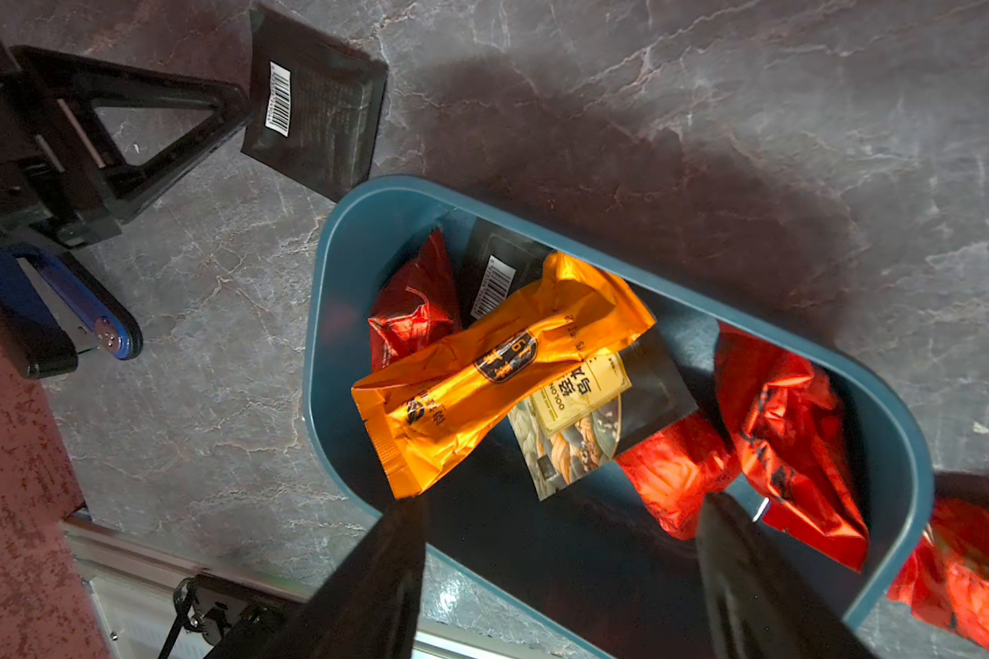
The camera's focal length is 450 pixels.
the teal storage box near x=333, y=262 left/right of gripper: left
